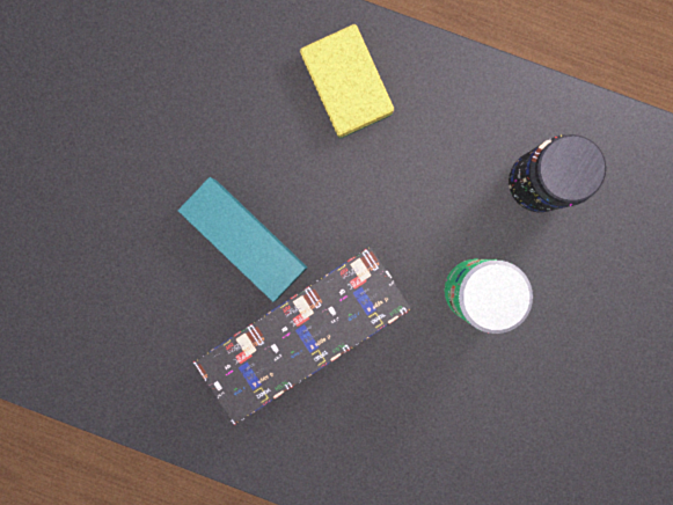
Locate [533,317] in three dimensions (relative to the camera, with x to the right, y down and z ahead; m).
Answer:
(0.211, 0.070, 0.734)

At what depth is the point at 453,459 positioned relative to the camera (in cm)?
73.8

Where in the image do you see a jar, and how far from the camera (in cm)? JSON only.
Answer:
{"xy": [557, 174], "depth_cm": 61.4}

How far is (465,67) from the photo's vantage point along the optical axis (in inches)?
29.02

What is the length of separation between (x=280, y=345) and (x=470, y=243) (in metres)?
0.23

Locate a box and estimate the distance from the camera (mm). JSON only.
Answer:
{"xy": [302, 335], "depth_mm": 679}

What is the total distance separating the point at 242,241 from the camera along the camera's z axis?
713 mm

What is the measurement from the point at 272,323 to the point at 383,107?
0.818 ft

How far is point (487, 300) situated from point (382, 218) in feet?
0.56

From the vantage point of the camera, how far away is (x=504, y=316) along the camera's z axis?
615 mm

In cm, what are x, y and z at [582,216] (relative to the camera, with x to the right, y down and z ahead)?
(26.2, -3.9, 73.2)

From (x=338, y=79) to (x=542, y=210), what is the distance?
24.8 centimetres

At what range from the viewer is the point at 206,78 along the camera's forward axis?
74.8 centimetres

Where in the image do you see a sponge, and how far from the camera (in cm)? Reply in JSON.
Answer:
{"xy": [346, 81], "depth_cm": 71.5}

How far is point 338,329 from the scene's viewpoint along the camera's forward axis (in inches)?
26.66

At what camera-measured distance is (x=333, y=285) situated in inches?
26.67

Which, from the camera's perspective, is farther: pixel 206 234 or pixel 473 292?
pixel 206 234

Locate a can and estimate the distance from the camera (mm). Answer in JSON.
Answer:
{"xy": [489, 294], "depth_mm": 615}

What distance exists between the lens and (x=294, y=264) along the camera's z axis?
2.331 feet

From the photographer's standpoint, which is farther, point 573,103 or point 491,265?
point 573,103
